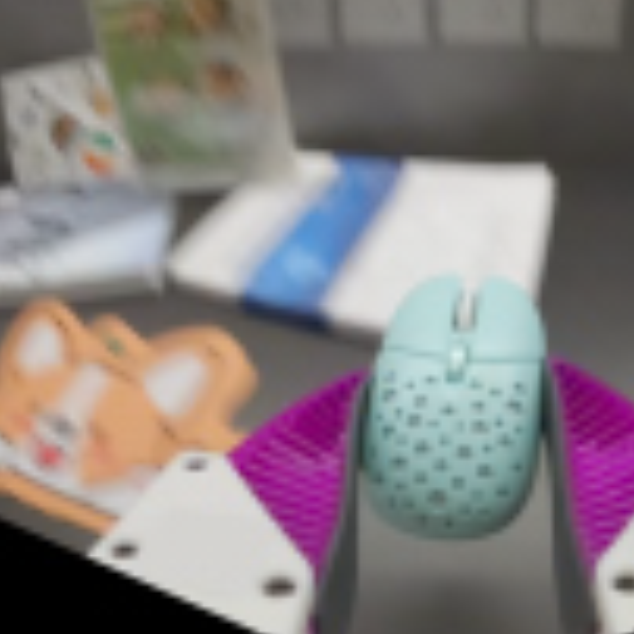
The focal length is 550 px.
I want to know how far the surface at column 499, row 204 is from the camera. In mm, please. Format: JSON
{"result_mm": 465}
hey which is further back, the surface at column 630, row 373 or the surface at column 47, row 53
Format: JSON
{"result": "surface at column 47, row 53"}
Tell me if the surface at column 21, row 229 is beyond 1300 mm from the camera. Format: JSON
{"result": false}
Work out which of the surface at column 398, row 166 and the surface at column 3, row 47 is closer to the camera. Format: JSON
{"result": "surface at column 398, row 166"}
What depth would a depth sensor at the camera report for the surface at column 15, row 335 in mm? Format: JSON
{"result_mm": 452}
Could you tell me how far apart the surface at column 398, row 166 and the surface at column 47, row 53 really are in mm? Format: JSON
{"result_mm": 502}
